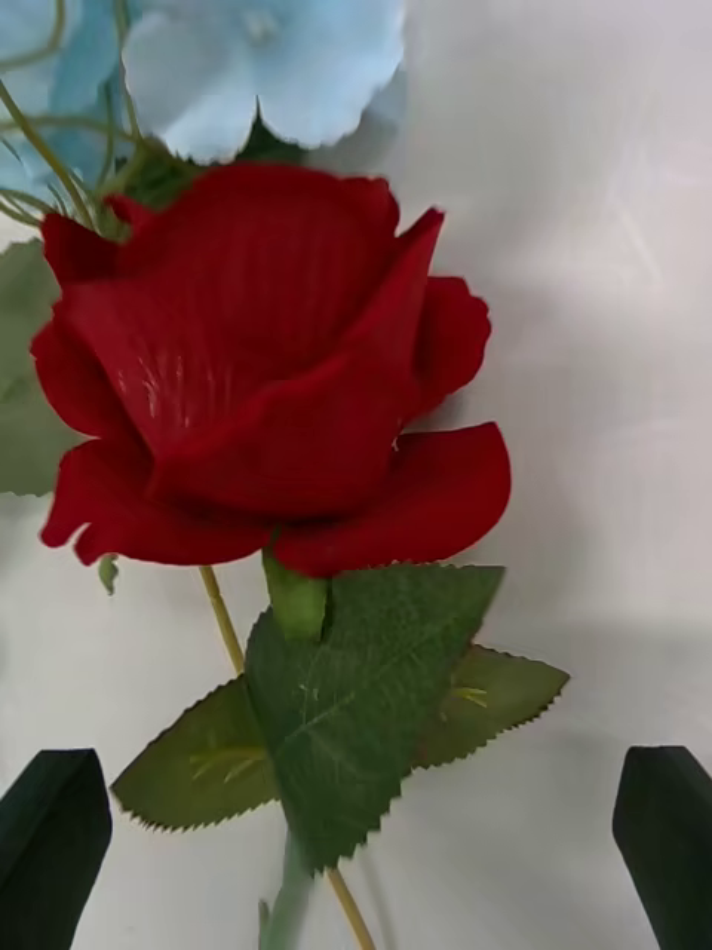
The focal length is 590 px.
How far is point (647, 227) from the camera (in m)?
0.12
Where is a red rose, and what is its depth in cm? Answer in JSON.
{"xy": [238, 361], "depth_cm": 9.4}
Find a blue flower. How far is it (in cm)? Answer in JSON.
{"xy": [203, 80], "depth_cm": 10.2}
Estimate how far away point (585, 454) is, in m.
0.12
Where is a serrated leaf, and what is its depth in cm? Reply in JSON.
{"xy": [370, 664], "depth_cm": 7.9}
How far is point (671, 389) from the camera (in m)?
0.12
